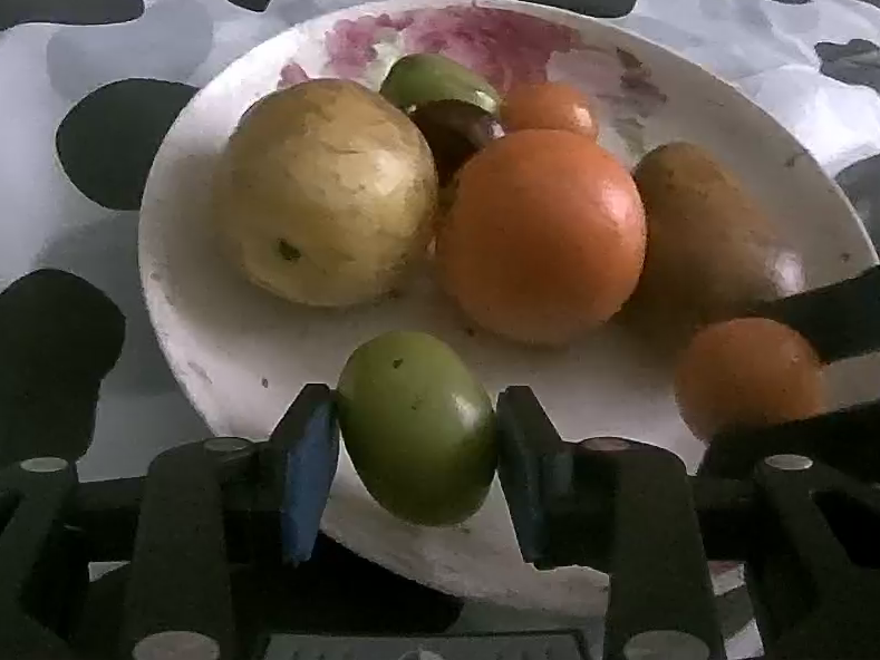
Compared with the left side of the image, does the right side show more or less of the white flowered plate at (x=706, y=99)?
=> more
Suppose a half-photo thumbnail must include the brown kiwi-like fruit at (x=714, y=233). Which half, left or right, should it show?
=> right
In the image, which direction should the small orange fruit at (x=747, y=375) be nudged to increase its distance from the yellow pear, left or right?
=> right
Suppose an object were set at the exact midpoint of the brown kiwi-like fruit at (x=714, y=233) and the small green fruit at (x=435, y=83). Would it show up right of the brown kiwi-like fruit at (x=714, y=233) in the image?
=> no
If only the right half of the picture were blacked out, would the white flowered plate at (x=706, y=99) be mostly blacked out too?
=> yes
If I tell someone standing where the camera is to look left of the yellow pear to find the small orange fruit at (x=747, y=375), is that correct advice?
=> no
